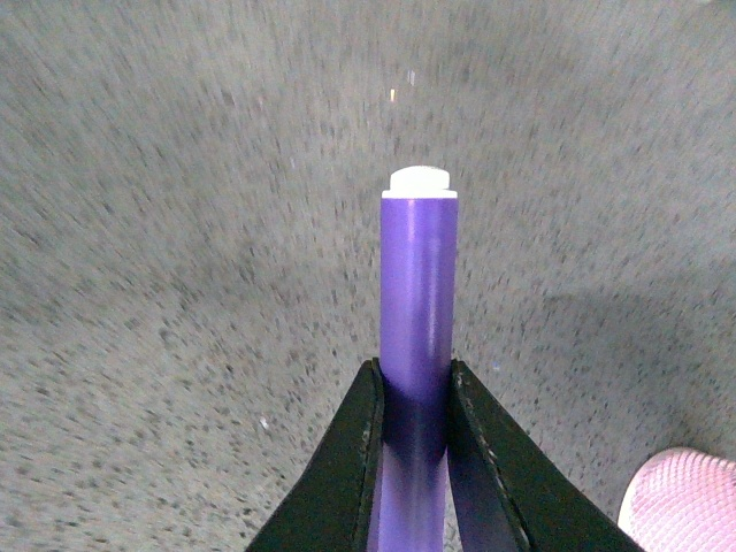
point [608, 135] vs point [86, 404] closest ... point [86, 404]
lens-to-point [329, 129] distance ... 8 in
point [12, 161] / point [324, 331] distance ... 5 in
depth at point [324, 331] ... 7 in
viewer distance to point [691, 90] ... 10 in
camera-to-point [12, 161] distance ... 6 in
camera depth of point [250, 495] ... 6 in
